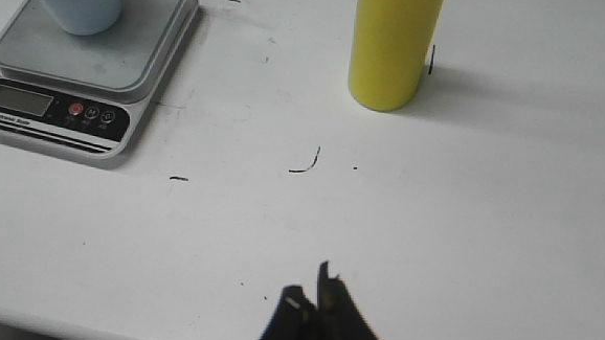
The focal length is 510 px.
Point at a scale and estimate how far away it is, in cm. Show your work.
Location: (59, 92)
Endpoints: (13, 16), (155, 95)
Span in pixels = √((155 − 13)² + (95 − 16)²) = 162 px
True span ≈ 15.0 cm
Depth = focal length × true span / span in pixels = 510 × 15.0 / 162 = 47.2 cm
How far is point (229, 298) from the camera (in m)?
0.38
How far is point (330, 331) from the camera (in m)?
0.09
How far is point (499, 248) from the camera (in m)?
0.40
